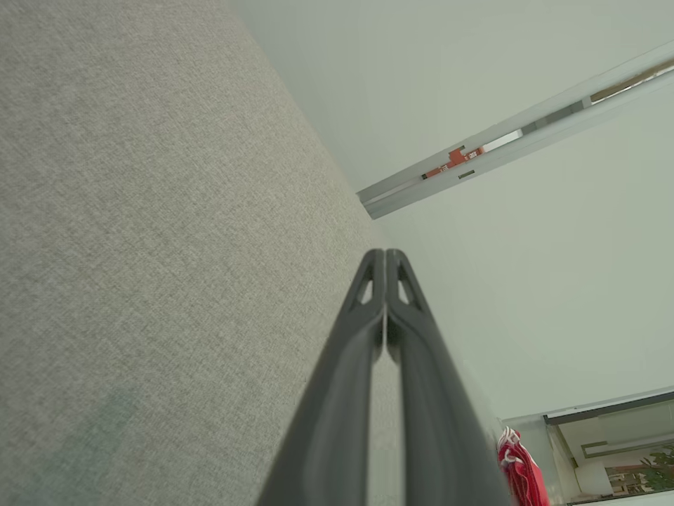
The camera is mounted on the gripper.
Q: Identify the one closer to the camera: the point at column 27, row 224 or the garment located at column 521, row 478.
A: The point at column 27, row 224
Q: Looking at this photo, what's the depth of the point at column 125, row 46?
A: 21.9 centimetres
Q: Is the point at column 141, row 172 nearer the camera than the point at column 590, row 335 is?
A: Yes
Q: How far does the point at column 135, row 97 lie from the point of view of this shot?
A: 21.0 centimetres
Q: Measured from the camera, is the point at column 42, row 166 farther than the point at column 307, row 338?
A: No
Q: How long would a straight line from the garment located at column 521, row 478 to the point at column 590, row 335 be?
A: 61.2 centimetres
